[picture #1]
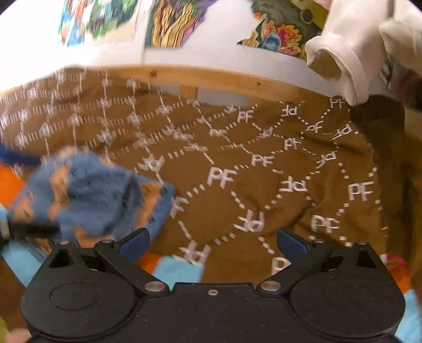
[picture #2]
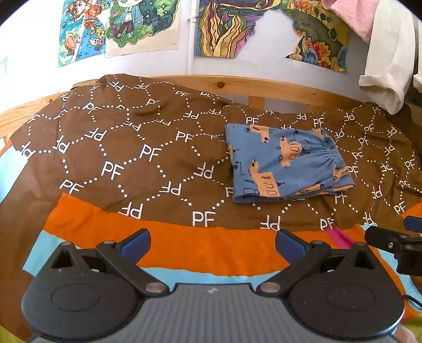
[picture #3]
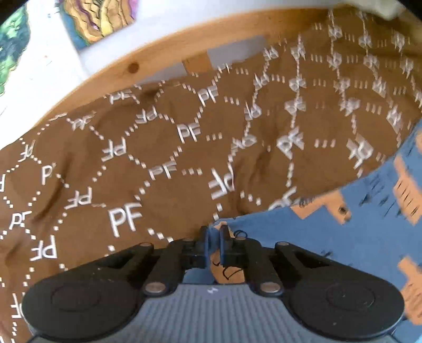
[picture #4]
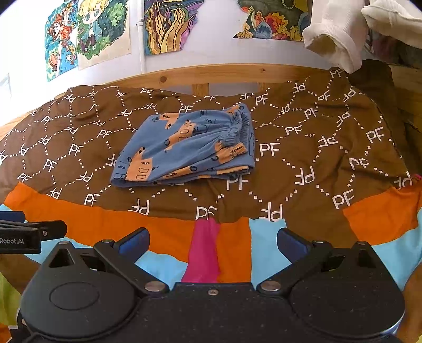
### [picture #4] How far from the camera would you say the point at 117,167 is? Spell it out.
Twenty-eight centimetres

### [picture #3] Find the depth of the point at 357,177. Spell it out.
Sixteen centimetres

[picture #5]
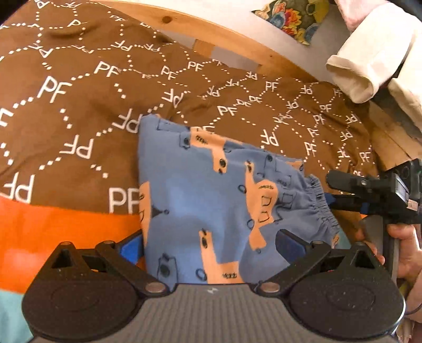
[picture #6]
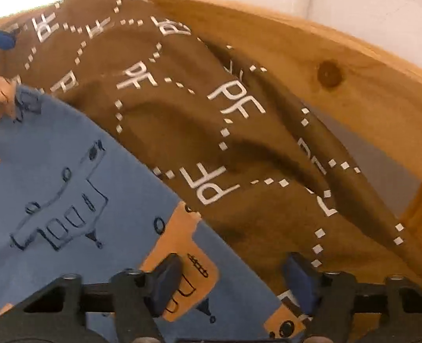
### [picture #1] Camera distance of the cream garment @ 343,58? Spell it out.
Sixteen centimetres

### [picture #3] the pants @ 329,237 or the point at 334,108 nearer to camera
The pants @ 329,237

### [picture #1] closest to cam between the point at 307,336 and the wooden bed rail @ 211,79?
The point at 307,336

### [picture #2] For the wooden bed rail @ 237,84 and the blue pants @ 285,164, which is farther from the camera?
The wooden bed rail

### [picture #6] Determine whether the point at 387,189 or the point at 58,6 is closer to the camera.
The point at 387,189

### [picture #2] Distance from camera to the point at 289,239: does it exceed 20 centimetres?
No

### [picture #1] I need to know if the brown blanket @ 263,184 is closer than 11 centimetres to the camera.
No

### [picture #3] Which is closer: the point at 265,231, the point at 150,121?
The point at 265,231

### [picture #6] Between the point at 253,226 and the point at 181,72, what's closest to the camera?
The point at 253,226

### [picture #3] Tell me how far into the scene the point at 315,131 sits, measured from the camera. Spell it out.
Nineteen centimetres

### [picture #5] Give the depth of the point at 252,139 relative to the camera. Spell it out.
Twenty-six centimetres

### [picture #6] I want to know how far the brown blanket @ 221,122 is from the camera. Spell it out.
Eighteen centimetres

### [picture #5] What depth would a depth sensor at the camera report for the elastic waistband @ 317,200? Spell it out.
Twenty-two centimetres

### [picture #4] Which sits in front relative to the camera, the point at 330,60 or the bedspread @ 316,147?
The bedspread @ 316,147

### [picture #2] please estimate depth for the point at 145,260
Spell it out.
Twenty centimetres

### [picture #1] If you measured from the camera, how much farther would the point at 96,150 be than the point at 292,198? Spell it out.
Eleven centimetres

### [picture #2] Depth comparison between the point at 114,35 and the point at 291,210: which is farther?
The point at 114,35

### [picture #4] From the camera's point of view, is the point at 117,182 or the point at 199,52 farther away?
The point at 199,52

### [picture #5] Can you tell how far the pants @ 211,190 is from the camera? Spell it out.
Seventeen centimetres

